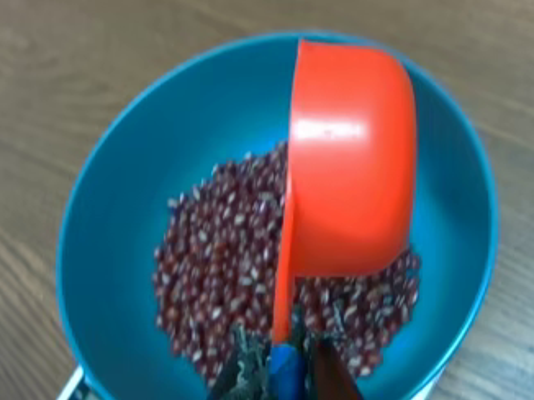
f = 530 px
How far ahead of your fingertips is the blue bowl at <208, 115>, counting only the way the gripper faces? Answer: About 0.174 m
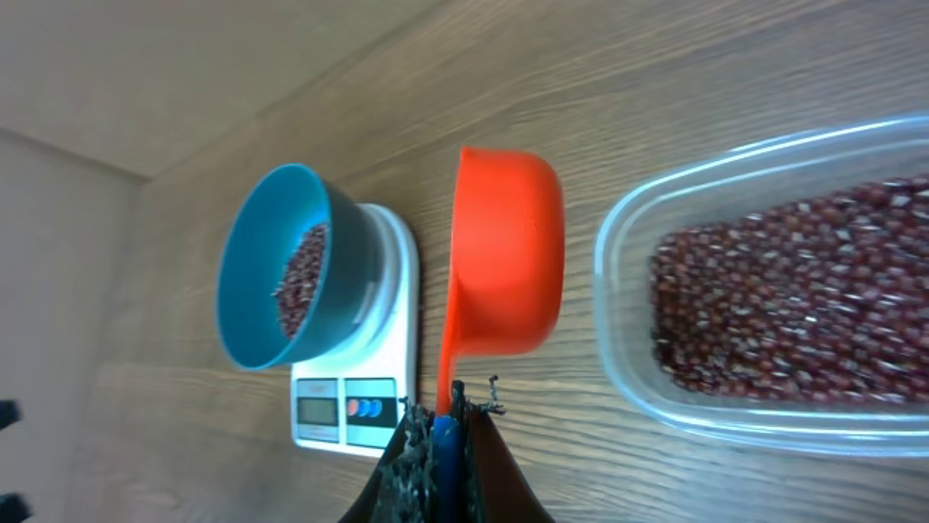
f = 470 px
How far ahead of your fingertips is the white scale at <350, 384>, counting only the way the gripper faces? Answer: About 0.251 m
